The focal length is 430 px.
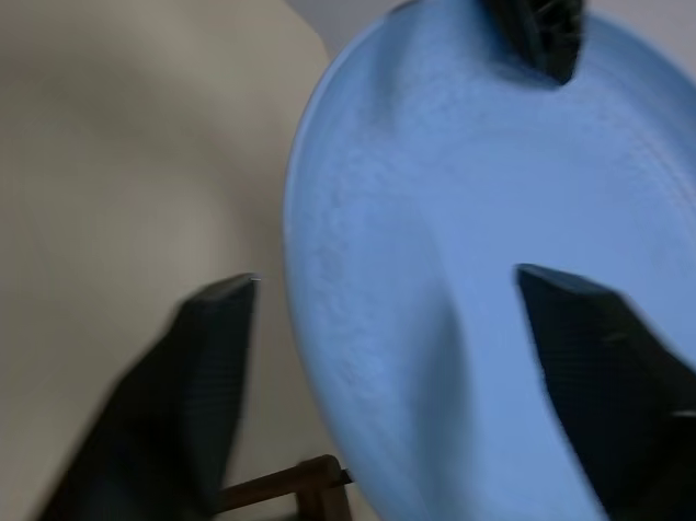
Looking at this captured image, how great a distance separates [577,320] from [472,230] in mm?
56

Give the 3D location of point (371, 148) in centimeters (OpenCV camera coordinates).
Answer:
(0.7, -3.4, 13.3)

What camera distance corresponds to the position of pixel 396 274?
0.12m

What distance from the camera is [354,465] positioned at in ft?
0.30

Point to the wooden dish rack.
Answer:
[310,486]

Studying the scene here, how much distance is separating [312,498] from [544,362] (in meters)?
0.17

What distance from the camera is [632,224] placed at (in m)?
0.16

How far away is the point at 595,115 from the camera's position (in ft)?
0.55

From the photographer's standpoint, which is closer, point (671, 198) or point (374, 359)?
point (374, 359)

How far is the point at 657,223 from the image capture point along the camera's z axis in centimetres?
16.7

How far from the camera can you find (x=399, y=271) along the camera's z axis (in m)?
0.12

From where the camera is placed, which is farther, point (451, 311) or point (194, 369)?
point (451, 311)

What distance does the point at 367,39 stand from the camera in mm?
124

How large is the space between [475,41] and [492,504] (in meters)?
0.15

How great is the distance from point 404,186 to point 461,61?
0.182 ft

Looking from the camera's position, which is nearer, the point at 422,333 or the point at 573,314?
the point at 573,314

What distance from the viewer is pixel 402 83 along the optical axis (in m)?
0.14

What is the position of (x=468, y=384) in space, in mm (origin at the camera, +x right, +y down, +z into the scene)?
(32, 33, 115)
